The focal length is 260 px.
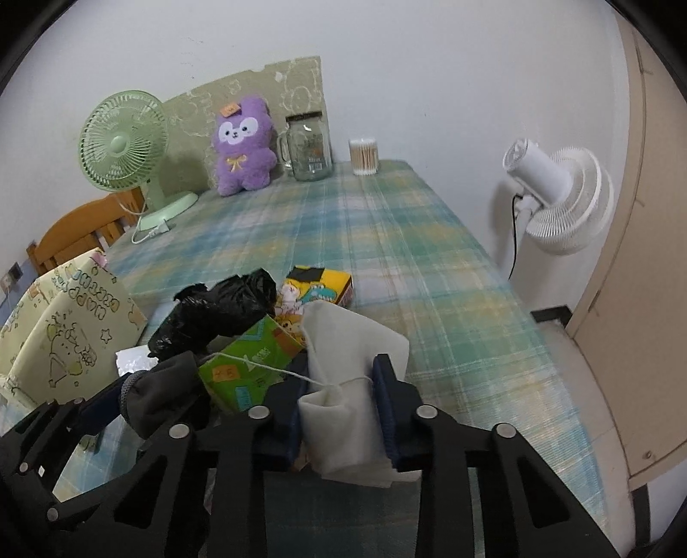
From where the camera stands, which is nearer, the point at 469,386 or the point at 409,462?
the point at 409,462

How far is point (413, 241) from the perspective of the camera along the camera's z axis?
0.899 ft

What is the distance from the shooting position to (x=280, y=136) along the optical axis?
1.694 ft

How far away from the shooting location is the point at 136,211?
0.561 m

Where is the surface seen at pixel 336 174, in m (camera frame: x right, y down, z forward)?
(-0.011, -0.251, 0.509)

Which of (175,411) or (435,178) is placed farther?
(435,178)

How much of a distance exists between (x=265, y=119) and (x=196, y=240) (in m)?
0.307

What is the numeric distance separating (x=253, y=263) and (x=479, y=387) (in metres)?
0.245

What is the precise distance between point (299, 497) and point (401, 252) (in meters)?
0.228

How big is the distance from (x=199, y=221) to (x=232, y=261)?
0.677ft

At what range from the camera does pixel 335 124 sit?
20.05 inches

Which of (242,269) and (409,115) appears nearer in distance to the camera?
(242,269)

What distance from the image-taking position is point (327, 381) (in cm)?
9.6

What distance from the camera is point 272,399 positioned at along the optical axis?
0.283 feet

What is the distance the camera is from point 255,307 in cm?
15.3

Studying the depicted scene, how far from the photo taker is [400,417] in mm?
76

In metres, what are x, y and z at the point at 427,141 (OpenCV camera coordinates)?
(0.204, -0.367, 0.533)

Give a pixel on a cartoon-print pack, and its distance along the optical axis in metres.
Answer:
[317,292], 0.189 metres

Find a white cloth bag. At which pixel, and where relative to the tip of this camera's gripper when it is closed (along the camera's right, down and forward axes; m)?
(347, 378), offset (0.001, -0.005, -0.032)
